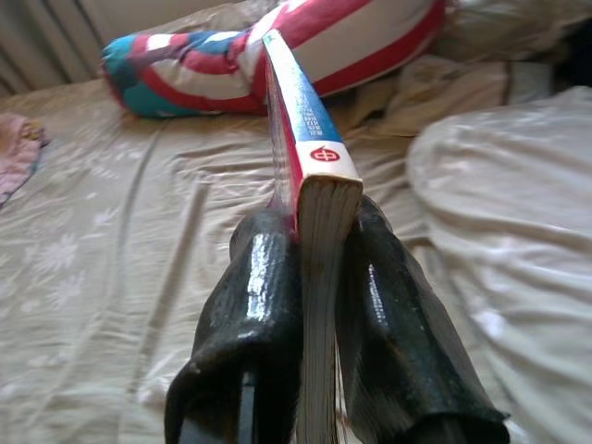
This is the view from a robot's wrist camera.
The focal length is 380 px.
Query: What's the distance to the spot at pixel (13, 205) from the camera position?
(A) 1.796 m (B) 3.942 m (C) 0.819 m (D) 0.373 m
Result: C
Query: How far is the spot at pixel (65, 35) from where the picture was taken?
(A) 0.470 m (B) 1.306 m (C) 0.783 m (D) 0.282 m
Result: B
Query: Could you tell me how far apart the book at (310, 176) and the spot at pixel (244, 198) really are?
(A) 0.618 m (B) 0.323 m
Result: A
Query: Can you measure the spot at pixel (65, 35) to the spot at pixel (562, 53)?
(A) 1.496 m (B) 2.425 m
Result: A
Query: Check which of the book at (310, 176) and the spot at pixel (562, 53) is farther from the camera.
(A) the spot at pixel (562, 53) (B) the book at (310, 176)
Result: A
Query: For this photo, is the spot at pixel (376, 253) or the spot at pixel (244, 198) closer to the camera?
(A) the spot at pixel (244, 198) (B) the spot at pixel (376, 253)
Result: B
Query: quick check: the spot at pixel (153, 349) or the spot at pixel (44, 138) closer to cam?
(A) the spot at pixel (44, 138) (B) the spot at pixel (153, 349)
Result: B
